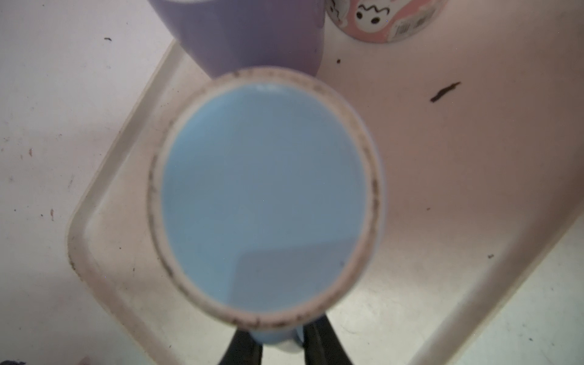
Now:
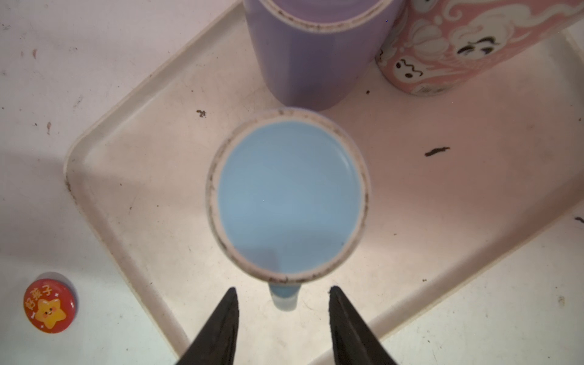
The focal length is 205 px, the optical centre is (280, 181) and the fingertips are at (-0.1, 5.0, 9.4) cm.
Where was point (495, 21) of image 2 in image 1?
out of view
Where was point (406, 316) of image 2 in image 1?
[483, 311]
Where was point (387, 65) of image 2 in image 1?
[348, 22]
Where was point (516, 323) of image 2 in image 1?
out of view
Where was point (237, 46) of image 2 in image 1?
[193, 73]
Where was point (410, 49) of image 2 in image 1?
out of view
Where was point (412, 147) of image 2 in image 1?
[412, 98]
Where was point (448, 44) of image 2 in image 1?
out of view
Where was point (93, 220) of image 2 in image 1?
[100, 293]
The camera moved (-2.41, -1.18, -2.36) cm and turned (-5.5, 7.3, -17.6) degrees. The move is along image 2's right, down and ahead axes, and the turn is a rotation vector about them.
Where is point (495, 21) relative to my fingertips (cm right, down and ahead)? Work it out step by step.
Match in image 1: out of view, so can't triangulate
Estimated depth ≈ 9.1 cm
Right of the camera ≈ 9.7 cm
Down from the camera ≈ -6.6 cm
Offset = (right, down, depth) − fingertips = (9.7, -6.6, 9.1) − (-0.1, 5.0, 9.4) = (9.8, -11.6, -0.3) cm
Would the fingertips close on that exact spot? no
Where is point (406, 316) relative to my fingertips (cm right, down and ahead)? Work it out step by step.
Match in image 1: (483, 311)
Lens distortion: small, but non-square pixels can throw off triangulation
Estimated depth ≈ 16.5 cm
Right of the camera ≈ 10.3 cm
Down from the camera ≈ 10.2 cm
Offset = (right, down, depth) − fingertips = (10.3, 10.2, 16.5) − (-0.1, 5.0, 9.4) = (10.4, 5.2, 7.1) cm
Would the fingertips close on that exact spot? no
